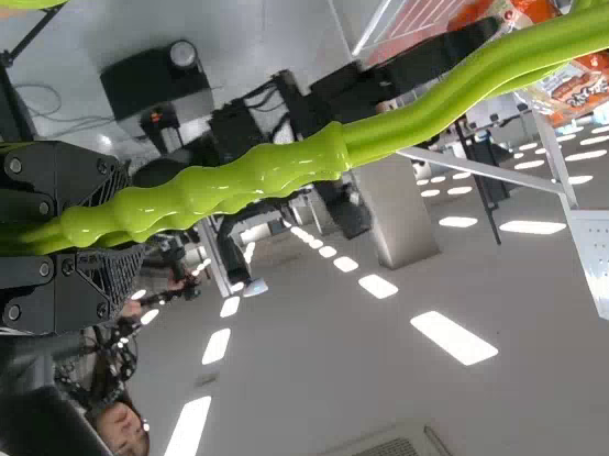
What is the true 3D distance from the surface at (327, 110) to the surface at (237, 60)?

roughly 278.6 cm

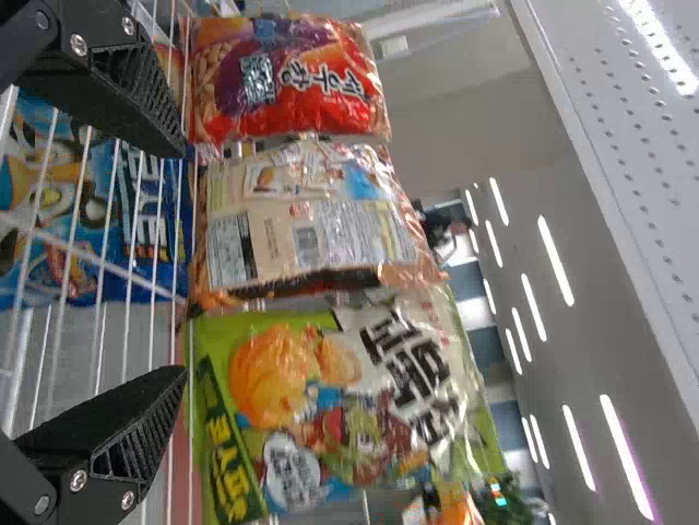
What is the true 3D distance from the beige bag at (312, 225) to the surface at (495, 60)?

roughly 175.3 cm

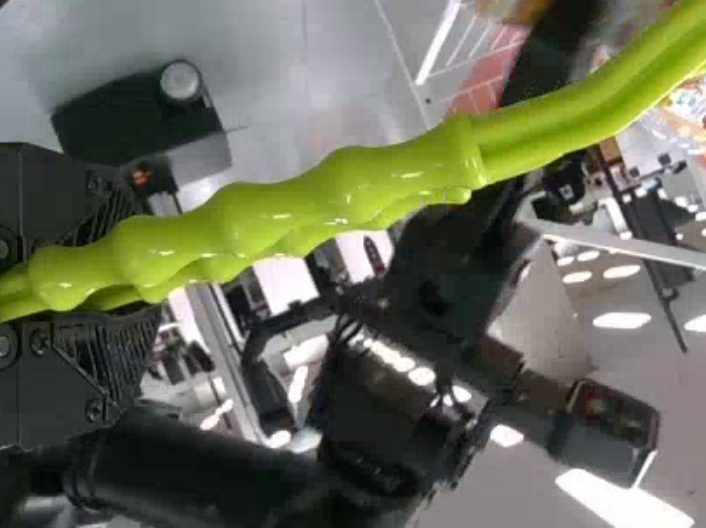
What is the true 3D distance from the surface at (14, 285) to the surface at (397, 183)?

roughly 7.8 cm

